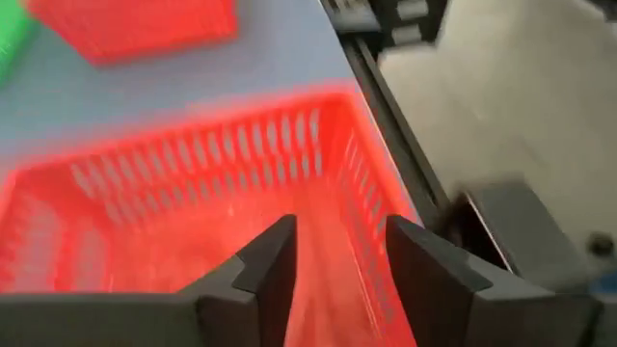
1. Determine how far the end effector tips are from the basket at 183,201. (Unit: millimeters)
119
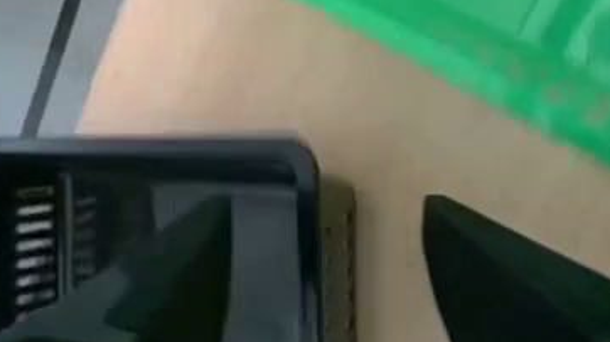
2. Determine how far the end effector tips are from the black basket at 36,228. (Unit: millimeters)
196
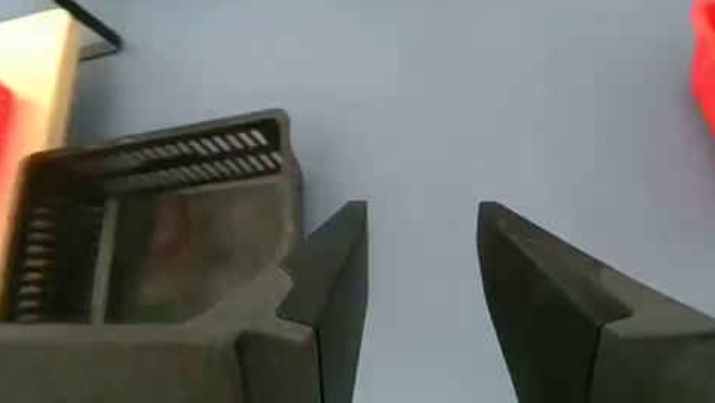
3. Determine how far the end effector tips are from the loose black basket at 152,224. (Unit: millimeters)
237
